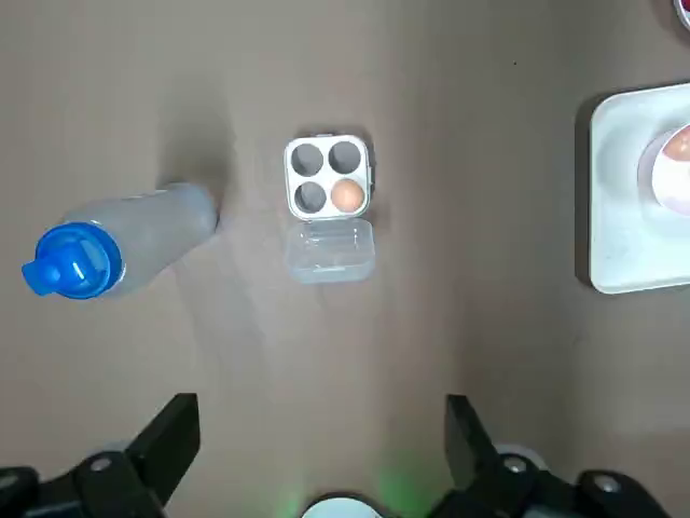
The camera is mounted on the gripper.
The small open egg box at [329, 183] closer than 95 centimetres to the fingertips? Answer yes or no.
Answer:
Yes
